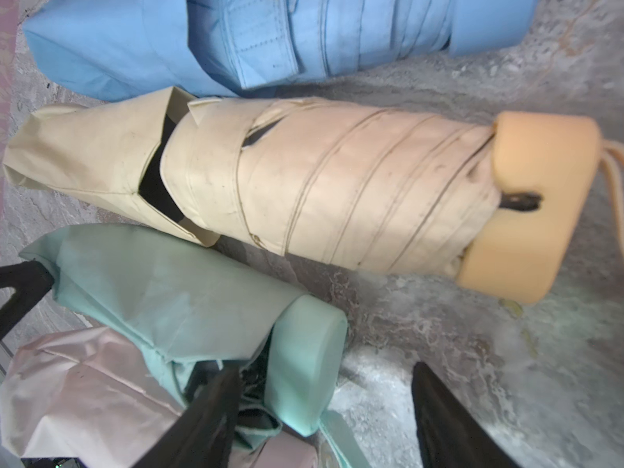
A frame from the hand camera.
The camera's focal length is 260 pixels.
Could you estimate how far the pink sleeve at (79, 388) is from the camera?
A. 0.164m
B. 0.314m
A
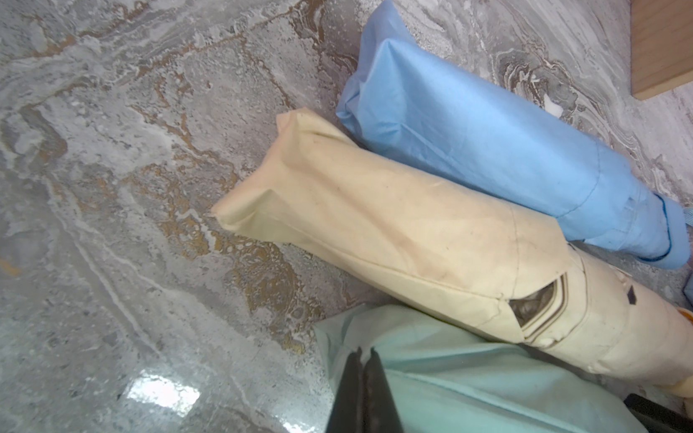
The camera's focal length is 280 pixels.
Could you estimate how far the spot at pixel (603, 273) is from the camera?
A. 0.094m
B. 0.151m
B
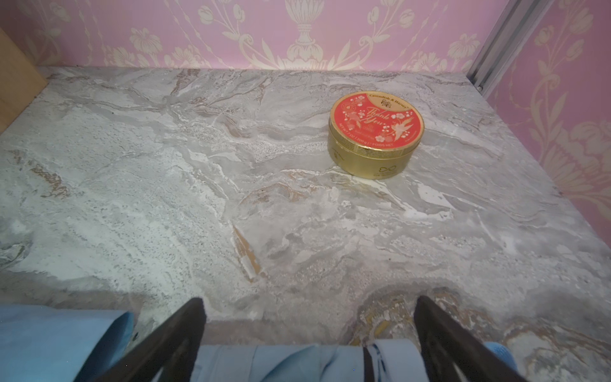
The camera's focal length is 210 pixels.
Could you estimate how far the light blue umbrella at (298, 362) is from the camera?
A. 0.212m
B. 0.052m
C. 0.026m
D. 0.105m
D
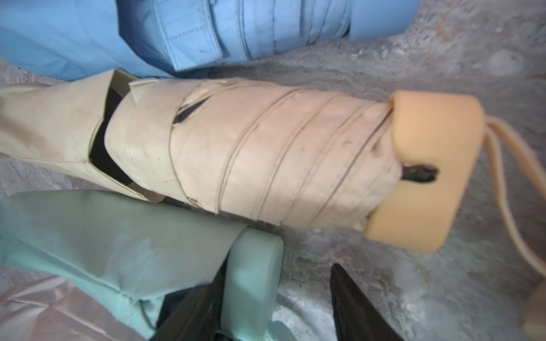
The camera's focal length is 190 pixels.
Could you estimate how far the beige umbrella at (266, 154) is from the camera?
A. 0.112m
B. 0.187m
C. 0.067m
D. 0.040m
C
